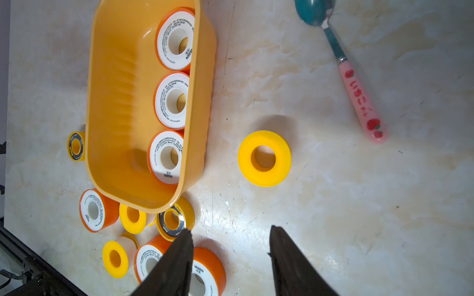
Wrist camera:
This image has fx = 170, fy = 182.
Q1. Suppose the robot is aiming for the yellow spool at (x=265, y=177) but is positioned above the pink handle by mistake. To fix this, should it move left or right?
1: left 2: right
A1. 1

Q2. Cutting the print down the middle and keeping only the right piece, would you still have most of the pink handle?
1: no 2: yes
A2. 2

